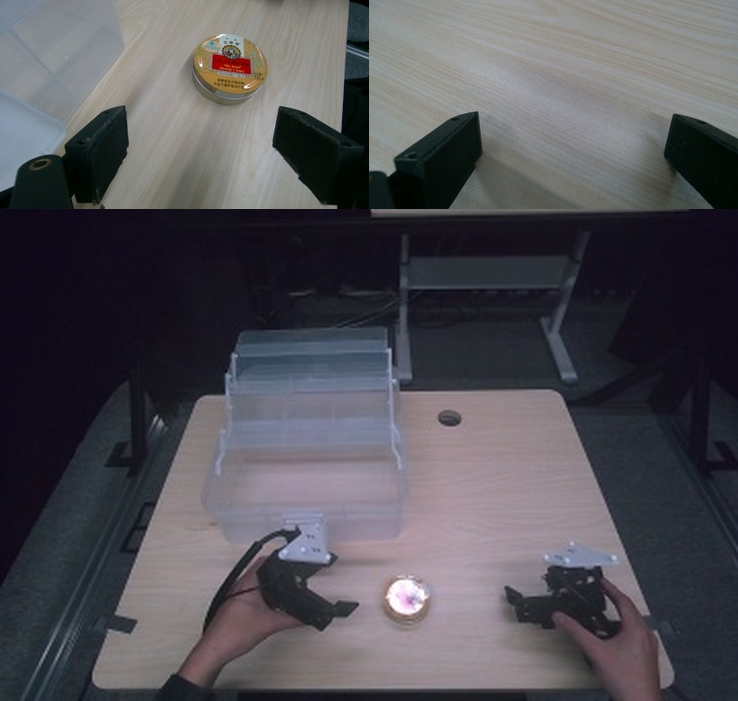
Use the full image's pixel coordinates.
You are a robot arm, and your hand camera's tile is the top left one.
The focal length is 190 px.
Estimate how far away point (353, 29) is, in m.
1.023
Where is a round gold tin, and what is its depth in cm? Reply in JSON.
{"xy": [229, 68], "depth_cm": 17.3}
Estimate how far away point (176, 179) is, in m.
0.150
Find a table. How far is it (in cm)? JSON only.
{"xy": [174, 144], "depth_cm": 16.2}
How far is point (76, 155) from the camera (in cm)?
6.3
